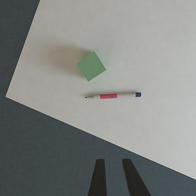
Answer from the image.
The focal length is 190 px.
### Say the depth of the pen at (115,96). (Unit: cm)
approx. 33.6 centimetres

### Could you estimate how far the cube at (91,66) is from the camera? (Unit: cm)
approx. 30.2 centimetres

### Less than 20 centimetres between the lens and the spot at (156,69)? Reply YES or NO.
NO

### Check whether the distance from the camera to the spot at (6,112) is below 50 centimetres. Reply YES or NO.
YES

### How far off is the spot at (188,80) from whoever took this picture? (Unit: cm)
approx. 33.6 centimetres

### please estimate depth for the spot at (21,119)
(Unit: cm)
approx. 35.7 centimetres

